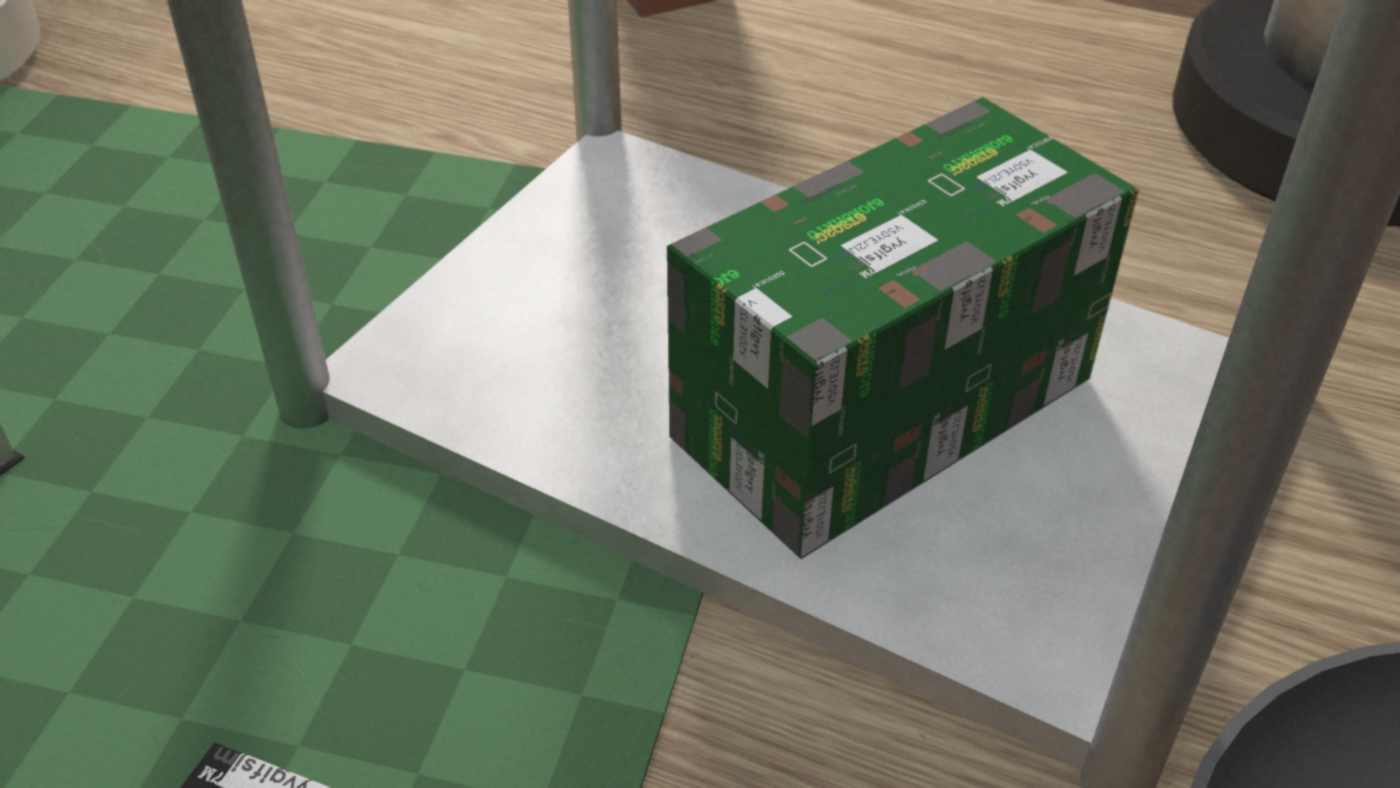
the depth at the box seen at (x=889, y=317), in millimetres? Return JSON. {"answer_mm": 369}
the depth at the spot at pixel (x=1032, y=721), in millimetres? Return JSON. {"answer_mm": 372}
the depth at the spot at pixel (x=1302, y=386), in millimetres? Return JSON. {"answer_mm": 262}
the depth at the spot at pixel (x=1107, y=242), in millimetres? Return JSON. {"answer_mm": 417}
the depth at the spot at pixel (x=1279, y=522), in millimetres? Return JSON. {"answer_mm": 438}
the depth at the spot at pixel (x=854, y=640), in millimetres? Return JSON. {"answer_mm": 391}
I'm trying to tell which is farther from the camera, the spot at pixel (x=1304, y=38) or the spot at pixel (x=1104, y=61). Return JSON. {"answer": "spot at pixel (x=1104, y=61)"}
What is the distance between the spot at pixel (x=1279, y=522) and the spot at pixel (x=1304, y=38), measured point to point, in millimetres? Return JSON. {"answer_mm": 208}
